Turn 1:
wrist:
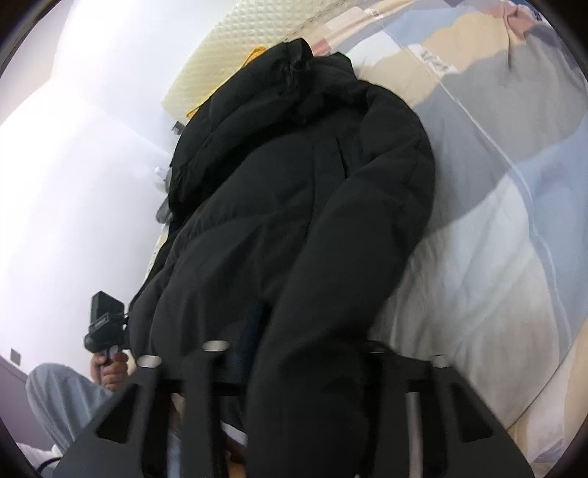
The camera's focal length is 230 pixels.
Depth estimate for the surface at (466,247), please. 10.7cm
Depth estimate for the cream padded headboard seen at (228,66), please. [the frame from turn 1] 93.7cm
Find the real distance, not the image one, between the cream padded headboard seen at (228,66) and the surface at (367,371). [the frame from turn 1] 141.0cm
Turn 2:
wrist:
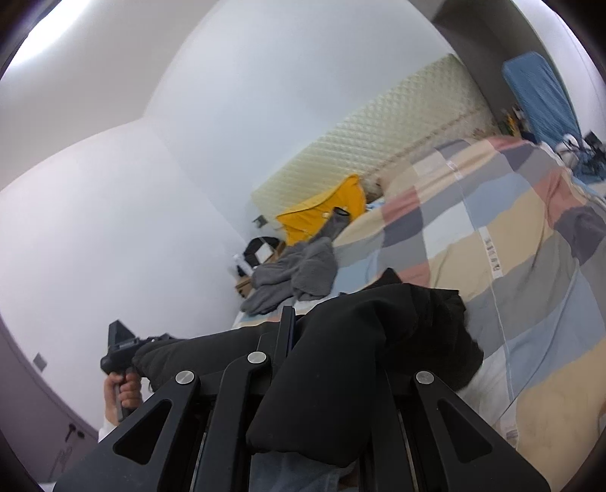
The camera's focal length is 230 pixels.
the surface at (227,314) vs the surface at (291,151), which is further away the surface at (227,314)
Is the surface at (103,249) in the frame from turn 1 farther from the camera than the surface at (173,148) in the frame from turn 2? no
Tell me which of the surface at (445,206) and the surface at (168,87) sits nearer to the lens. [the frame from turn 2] the surface at (445,206)
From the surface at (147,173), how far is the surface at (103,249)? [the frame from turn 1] 71.6cm
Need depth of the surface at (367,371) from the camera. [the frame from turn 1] 7.1cm
